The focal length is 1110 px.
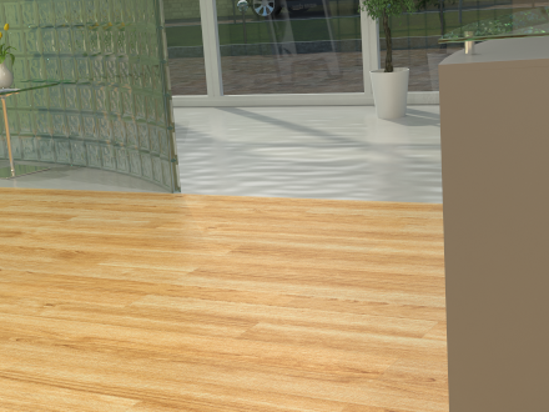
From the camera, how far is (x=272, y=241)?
18.0 ft

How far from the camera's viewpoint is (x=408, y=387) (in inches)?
139

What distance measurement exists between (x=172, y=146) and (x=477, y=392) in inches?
165

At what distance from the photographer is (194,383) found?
3.69 meters

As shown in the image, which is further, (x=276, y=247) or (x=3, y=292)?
(x=276, y=247)

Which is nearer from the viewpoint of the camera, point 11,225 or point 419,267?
point 419,267

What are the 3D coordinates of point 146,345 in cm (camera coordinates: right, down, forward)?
(-48, 52, 410)

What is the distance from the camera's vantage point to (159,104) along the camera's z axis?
6.82 m

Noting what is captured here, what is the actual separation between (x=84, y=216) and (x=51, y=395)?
2.79 m

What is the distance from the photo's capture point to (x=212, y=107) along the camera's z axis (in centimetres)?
1068

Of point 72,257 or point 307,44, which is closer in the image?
point 72,257

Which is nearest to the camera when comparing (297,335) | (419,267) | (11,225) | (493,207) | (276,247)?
(493,207)

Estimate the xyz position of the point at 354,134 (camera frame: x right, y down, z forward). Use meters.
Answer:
(0.61, -0.54, 8.51)

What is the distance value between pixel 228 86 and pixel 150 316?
6438mm

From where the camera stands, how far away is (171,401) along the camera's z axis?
3549 millimetres

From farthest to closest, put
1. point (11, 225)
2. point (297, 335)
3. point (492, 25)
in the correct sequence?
1. point (11, 225)
2. point (297, 335)
3. point (492, 25)

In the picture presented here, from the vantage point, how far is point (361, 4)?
9.85m

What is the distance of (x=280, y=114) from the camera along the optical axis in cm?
990

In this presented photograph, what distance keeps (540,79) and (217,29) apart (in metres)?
8.15

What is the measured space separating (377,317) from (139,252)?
164 cm

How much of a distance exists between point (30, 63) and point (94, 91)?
783 millimetres

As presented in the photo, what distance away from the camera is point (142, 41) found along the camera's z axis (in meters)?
6.93

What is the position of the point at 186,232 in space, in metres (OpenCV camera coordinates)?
(-0.46, 0.14, 5.80)
